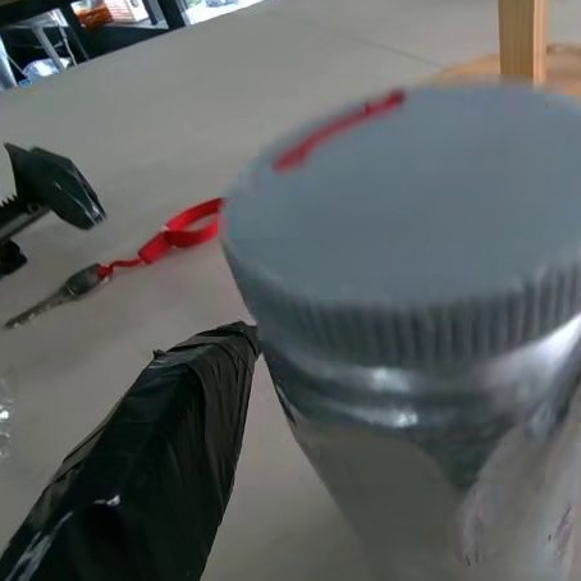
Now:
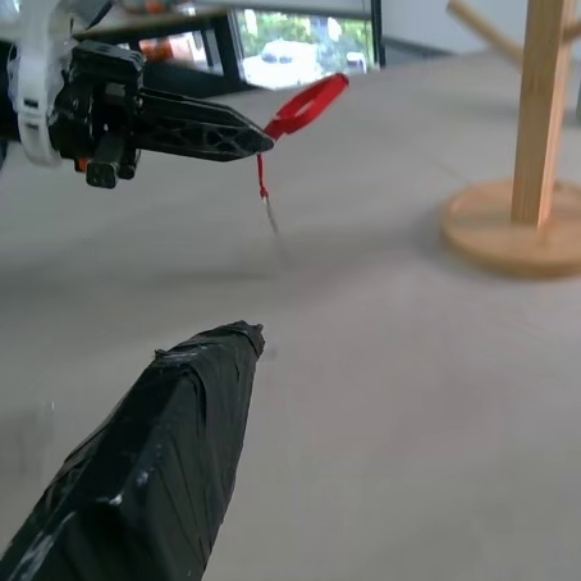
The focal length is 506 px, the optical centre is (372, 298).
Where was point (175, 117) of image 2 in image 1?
moved
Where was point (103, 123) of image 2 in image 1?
moved
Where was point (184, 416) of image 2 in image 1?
on the gripper
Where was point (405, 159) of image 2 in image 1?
[373, 58]
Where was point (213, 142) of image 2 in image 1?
moved
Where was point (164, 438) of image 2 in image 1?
on the gripper
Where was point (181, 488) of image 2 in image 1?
on the gripper
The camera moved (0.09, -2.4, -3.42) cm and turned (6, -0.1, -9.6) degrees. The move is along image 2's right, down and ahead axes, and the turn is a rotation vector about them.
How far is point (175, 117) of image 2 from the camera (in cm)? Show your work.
In image 1: it moved, so can't triangulate
Estimated depth: about 27.1 cm
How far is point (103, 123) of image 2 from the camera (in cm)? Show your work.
In image 1: it moved, so can't triangulate
Estimated depth: about 26.5 cm
